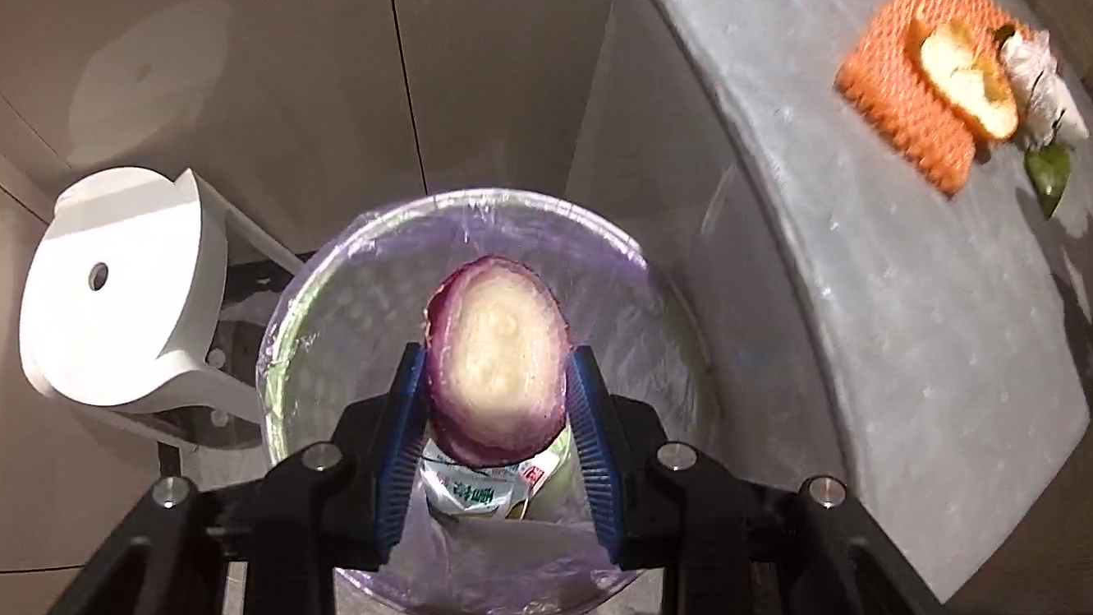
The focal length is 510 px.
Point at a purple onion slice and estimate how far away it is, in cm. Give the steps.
Position in the image: (498, 358)
Edge pixels: (495, 467), (501, 256)
Span in the image = sqrt((501 - 495)**2 + (467 - 256)**2) = 211 px
True span ~ 4.7 cm
Distance = focal length * true span / span in the image = 510 * 4.7 / 211 = 11.4 cm
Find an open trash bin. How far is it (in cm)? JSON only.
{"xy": [358, 260], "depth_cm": 30.7}
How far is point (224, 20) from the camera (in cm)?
36.9
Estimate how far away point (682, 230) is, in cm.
29.5
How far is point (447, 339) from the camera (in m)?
0.108
